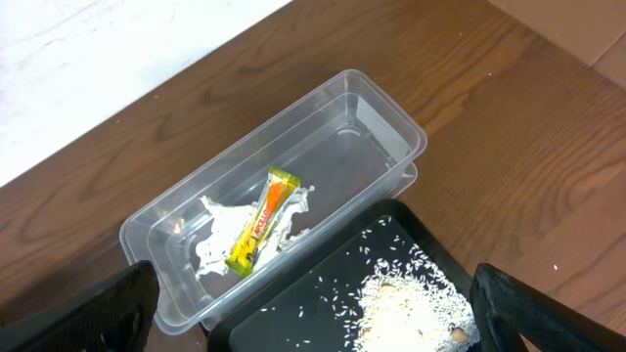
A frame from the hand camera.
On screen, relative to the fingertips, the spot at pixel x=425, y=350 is lower.
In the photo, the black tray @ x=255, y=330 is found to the left of the gripper.
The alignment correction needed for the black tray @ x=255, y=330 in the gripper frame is 3 in to the left and 10 in down.
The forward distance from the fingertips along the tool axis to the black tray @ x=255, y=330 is 7 in.
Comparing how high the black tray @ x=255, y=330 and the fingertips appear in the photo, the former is lower.
